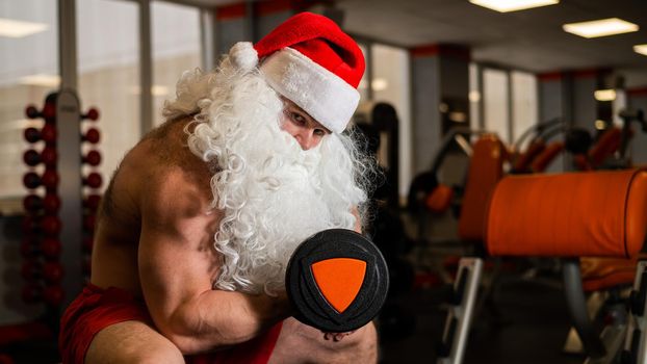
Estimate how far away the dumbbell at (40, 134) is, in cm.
374.4
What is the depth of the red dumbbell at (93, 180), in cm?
407.8
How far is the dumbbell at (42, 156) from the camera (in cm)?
379.1
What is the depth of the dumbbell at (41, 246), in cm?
382.4
